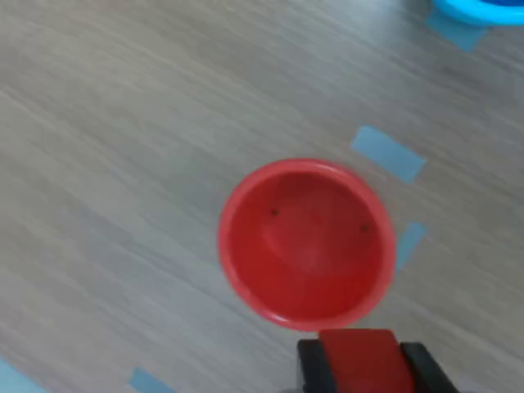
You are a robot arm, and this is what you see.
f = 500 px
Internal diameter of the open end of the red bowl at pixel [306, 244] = 8.6 cm
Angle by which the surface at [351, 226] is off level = 12°
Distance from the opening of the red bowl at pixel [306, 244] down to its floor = 6.8 cm
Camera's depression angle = 71°
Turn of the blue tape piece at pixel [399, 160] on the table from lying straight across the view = 32°
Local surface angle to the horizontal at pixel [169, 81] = 0°
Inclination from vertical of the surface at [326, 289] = 2°
